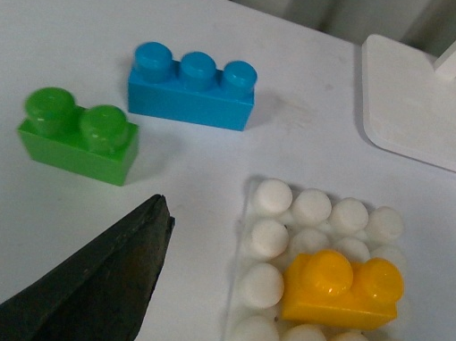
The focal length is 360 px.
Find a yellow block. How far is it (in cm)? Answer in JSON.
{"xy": [331, 290], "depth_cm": 19.0}
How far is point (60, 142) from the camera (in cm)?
21.0
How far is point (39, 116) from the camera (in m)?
0.199
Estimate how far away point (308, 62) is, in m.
0.395
